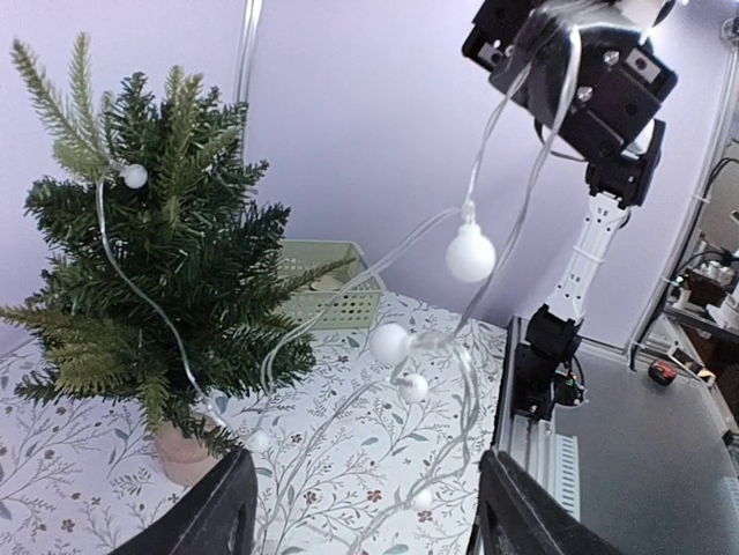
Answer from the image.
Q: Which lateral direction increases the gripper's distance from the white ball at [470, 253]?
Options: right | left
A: left
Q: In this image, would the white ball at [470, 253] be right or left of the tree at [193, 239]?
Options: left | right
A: right
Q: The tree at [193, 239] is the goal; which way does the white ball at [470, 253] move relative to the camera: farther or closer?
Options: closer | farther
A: farther
